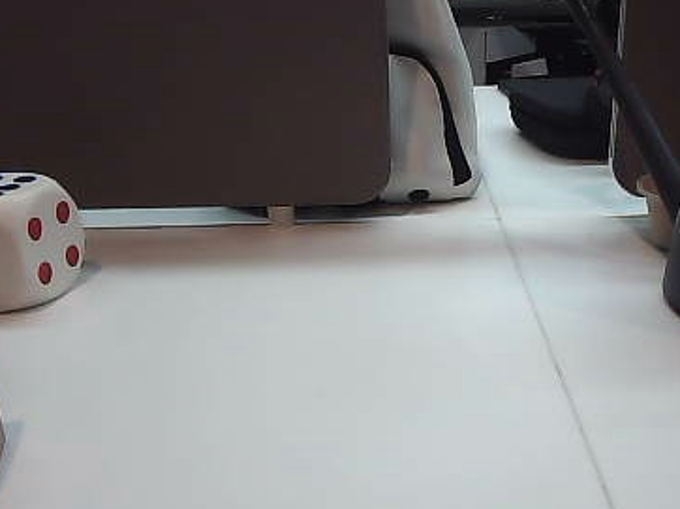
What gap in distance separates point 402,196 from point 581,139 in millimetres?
289

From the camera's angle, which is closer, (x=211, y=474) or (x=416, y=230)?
(x=211, y=474)

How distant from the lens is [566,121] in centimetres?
99.8

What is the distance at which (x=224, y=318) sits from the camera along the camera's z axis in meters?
0.61

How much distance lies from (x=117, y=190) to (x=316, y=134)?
184 millimetres

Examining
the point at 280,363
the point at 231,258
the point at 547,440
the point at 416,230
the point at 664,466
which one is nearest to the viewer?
the point at 664,466

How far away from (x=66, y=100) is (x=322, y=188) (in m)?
0.22

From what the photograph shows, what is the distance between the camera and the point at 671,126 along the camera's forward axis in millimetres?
733

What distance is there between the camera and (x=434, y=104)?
2.644ft

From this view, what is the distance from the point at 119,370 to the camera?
54.2 centimetres

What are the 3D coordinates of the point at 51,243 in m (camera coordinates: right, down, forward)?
(-0.205, -0.007, 0.646)

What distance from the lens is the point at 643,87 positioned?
725mm

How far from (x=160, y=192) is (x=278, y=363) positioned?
0.30 meters

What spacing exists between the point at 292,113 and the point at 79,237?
0.674 feet

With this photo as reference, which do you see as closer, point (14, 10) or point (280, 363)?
point (280, 363)

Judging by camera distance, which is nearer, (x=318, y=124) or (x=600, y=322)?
(x=600, y=322)

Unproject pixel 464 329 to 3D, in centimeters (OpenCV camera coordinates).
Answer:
(8.4, 5.1, 57.2)

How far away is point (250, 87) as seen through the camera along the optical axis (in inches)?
29.54

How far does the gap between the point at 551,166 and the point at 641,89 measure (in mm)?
251

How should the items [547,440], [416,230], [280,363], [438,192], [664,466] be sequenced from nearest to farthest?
[664,466], [547,440], [280,363], [416,230], [438,192]

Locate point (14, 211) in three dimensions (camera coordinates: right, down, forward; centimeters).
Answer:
(-21.9, -2.8, 61.5)

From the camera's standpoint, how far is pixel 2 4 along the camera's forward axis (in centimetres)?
73.2

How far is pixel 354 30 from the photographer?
2.395 feet
